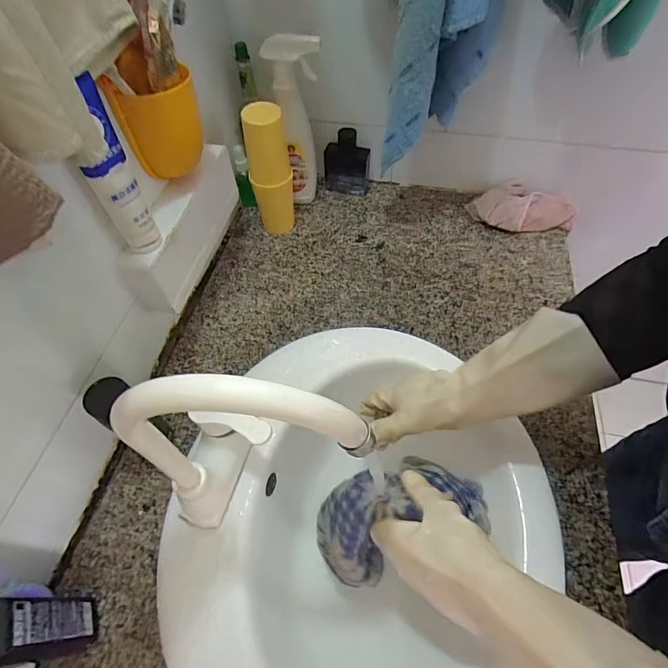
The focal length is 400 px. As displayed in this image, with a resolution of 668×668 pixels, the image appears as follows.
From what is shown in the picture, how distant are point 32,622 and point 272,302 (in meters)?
0.455

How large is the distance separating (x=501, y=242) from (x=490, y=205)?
0.245 feet

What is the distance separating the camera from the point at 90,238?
1.429 feet

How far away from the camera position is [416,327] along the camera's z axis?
0.614 m

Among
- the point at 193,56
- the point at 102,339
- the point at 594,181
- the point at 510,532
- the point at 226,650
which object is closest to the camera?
the point at 226,650

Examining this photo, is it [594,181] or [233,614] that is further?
[594,181]

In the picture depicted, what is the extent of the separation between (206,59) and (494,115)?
1.589 ft

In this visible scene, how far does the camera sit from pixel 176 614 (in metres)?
0.409

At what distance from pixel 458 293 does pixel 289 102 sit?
405 mm

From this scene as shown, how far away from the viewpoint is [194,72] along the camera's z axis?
68.1 cm

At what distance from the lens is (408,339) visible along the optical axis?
0.595m

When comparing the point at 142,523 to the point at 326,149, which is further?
the point at 326,149

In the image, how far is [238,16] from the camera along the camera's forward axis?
75.4 centimetres

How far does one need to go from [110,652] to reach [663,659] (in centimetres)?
47.8

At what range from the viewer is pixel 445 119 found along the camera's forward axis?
62.2 cm

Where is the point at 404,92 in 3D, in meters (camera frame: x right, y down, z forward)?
(0.093, -0.319, 0.526)

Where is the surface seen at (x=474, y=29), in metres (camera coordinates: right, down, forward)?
(0.172, -0.372, 0.488)

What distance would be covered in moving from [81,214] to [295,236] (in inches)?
14.66

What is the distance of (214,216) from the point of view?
23.39 inches

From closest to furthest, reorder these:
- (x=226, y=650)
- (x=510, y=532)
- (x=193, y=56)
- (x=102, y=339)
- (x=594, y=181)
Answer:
(x=226, y=650), (x=102, y=339), (x=510, y=532), (x=193, y=56), (x=594, y=181)

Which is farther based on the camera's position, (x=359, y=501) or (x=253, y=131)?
(x=253, y=131)

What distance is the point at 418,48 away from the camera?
49.0 centimetres

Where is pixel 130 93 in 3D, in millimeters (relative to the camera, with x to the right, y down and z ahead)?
(-211, -250, 414)
